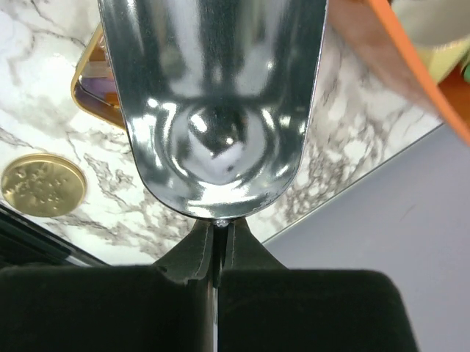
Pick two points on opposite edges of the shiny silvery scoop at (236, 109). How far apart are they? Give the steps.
Real span ≈ 6.2 cm
Edges: (122, 109), (310, 109)
Apparent span = 310 - 122 = 188 px
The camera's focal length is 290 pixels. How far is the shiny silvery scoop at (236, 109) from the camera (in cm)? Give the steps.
Distance = focal length · real span / apparent span = 290 · 6.2 / 188 = 9.6 cm
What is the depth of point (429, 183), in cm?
53.3
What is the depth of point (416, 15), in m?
0.289
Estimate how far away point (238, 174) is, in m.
0.105
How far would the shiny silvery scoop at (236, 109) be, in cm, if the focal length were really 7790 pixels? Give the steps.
Distance = focal length · real span / apparent span = 7790 · 6.2 / 188 = 256.9 cm
